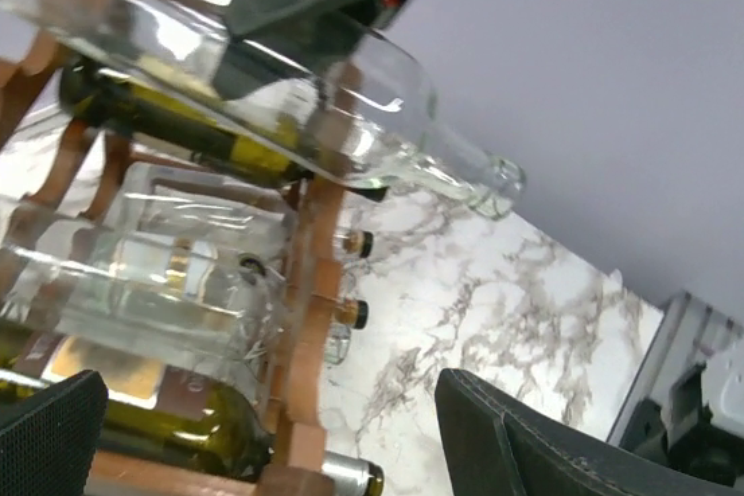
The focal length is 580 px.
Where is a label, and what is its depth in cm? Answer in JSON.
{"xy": [155, 386], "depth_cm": 31.7}
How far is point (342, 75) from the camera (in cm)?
24.2
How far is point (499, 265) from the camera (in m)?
0.723
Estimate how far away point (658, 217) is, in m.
0.729
